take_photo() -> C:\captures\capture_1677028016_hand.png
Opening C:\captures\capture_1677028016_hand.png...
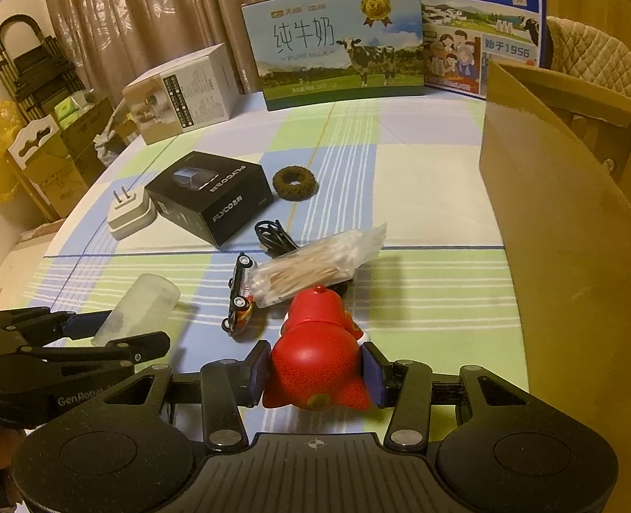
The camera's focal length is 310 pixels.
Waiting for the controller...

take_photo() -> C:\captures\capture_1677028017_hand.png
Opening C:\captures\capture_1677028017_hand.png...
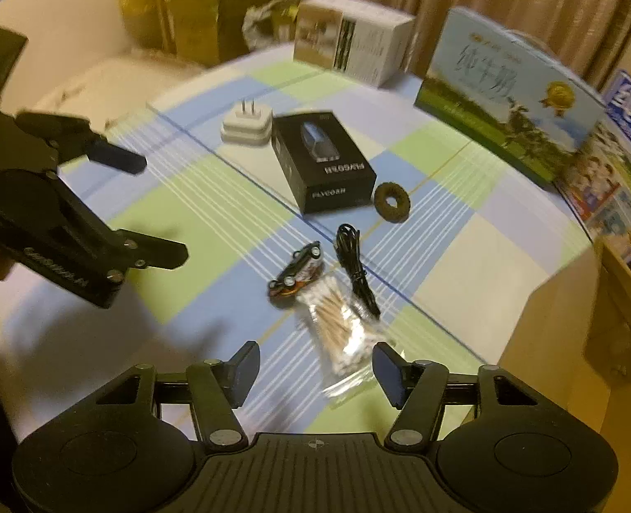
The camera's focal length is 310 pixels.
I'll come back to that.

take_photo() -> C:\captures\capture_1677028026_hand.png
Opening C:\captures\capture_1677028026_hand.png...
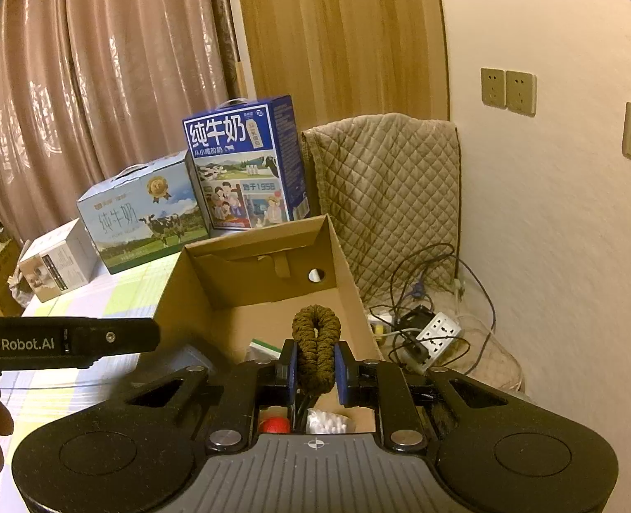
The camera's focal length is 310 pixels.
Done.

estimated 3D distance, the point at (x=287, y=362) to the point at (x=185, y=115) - 1.519 m.
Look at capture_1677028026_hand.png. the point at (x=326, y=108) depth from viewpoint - 0.671 m.
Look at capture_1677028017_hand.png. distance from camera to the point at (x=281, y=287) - 0.245 m.
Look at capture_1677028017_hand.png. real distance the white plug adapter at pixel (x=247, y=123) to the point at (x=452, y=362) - 0.345 m.
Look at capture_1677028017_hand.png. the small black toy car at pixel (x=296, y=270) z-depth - 0.250 m.
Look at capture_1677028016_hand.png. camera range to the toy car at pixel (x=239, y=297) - 0.203 m.
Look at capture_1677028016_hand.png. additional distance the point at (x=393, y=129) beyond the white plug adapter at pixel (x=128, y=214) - 0.064 m.
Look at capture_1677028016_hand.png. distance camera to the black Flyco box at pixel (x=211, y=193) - 0.265 m.
